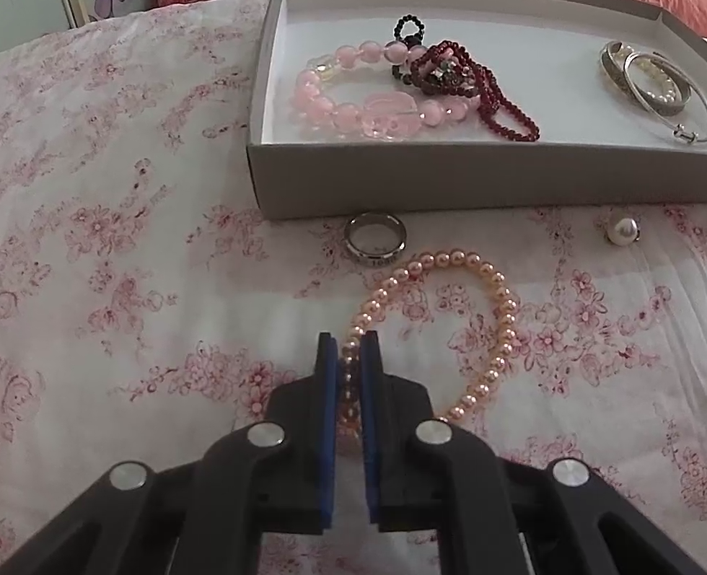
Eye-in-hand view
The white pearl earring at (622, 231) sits 151 millimetres from the camera.
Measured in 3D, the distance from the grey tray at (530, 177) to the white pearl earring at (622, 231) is 46 millimetres.
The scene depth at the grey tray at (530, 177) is 149 millimetres.
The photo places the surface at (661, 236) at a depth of 159 millimetres.
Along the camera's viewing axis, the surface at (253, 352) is 134 millimetres out.
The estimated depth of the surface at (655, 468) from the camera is 108 millimetres.
